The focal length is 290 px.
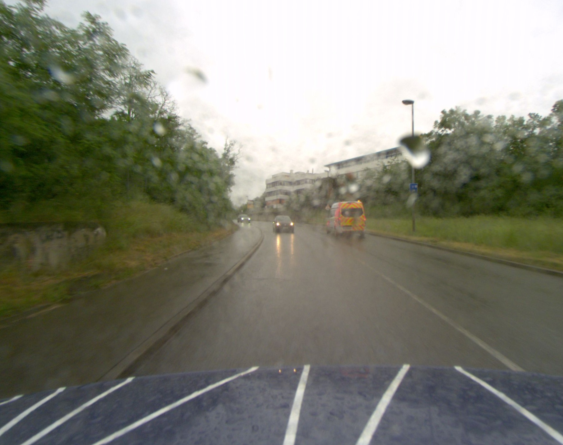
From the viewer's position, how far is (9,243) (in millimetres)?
5954

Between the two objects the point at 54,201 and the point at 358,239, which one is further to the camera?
the point at 358,239

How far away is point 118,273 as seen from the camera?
751cm

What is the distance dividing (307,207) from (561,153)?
40.3 metres

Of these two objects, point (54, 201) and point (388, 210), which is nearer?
point (54, 201)

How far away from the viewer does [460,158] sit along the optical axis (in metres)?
25.6

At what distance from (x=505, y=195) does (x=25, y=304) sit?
24.8 meters

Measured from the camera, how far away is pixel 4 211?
6652mm

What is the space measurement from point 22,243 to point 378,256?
32.1ft

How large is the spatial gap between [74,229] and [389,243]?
12.8 metres

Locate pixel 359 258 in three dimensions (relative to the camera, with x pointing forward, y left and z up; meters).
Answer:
(10.54, -2.89, -1.30)

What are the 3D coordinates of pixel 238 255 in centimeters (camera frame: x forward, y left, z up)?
(1178, 159, -127)

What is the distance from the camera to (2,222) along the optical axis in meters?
6.37

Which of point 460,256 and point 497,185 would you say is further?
point 497,185

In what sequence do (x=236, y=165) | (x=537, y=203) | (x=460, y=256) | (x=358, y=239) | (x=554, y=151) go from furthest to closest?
(x=236, y=165), (x=554, y=151), (x=537, y=203), (x=358, y=239), (x=460, y=256)

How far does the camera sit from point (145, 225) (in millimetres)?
11240

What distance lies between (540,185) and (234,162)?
40.6 m

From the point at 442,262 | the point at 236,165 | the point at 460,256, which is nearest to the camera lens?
the point at 442,262

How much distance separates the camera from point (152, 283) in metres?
7.24

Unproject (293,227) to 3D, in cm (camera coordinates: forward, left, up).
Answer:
(2611, -125, -43)

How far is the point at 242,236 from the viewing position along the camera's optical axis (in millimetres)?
20597

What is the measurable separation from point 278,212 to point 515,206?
52271 mm

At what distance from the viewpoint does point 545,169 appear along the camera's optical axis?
20302 mm
